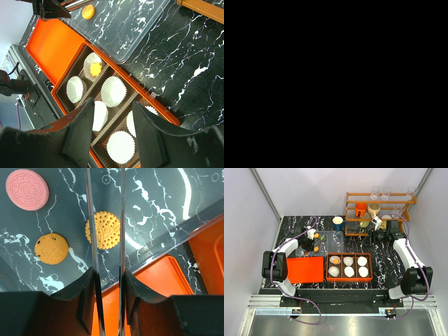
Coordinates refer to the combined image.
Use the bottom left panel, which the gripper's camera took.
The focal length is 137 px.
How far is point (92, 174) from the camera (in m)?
0.167
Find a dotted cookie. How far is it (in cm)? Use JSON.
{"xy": [103, 229], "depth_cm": 17.2}
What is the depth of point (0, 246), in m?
0.178
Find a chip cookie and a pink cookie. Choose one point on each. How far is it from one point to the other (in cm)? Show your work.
Chip cookie: at (51, 248), depth ≈ 17.7 cm
Pink cookie: at (27, 190), depth ≈ 15.7 cm
Offset in the image plane ≈ 7.0 cm
Depth offset = 17.7 − 15.7 = 2.0 cm
Straight-line distance = √(offset in the image plane² + depth offset²) = √(7.0² + 2.0²) = 7.3 cm
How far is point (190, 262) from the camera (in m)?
0.217
